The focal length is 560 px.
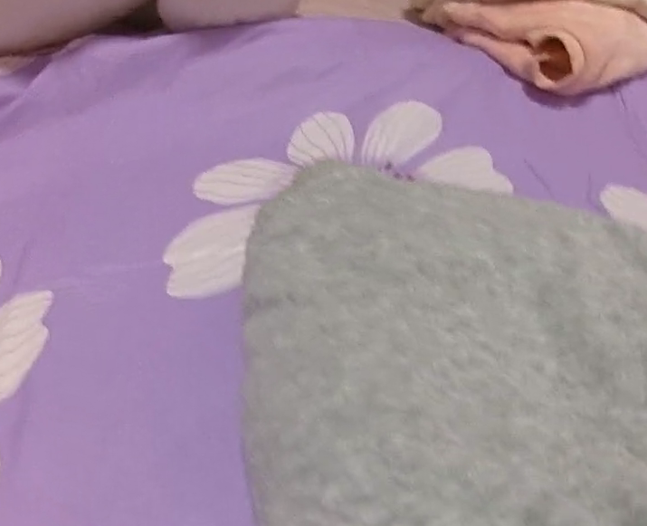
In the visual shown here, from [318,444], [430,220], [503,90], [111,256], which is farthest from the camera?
[503,90]

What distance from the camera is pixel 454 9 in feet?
1.802

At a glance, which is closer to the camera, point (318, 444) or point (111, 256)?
point (318, 444)

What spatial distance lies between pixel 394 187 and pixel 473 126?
0.769ft

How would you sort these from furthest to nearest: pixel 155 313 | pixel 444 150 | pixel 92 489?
1. pixel 444 150
2. pixel 155 313
3. pixel 92 489

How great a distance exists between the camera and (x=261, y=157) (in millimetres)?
424

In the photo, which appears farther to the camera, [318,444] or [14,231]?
[14,231]

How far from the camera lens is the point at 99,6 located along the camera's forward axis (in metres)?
0.453

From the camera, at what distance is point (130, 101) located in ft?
1.495

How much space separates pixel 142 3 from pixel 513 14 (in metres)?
0.347

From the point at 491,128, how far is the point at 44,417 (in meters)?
0.393

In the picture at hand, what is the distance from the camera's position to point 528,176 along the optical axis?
0.413 m

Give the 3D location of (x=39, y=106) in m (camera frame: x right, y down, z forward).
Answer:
(-0.257, -0.153, 0.444)

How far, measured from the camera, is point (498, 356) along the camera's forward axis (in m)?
0.182

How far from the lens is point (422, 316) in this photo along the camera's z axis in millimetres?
184

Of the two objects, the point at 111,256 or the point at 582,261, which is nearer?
the point at 582,261

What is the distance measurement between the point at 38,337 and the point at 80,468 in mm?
95

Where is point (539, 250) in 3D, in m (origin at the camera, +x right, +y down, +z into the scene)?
(0.088, -0.007, 0.220)

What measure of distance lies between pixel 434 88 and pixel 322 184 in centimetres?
26.8

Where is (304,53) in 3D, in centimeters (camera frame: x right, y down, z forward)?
(-2.5, -19.2, 48.8)

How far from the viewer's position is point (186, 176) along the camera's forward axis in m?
0.401

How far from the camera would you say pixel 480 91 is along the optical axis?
48.0cm

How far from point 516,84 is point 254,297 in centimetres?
38.3
